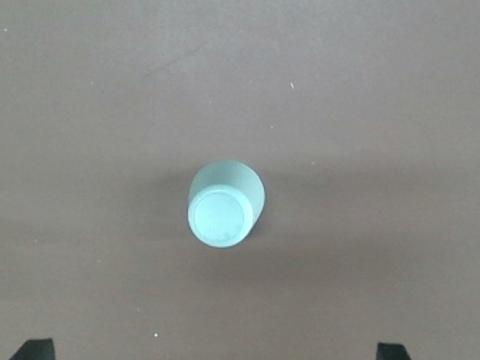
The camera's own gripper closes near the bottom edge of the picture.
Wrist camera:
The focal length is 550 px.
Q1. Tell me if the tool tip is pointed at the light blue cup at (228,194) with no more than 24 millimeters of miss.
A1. yep

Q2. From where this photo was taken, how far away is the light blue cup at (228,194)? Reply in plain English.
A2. The depth of the light blue cup at (228,194) is 463 millimeters.

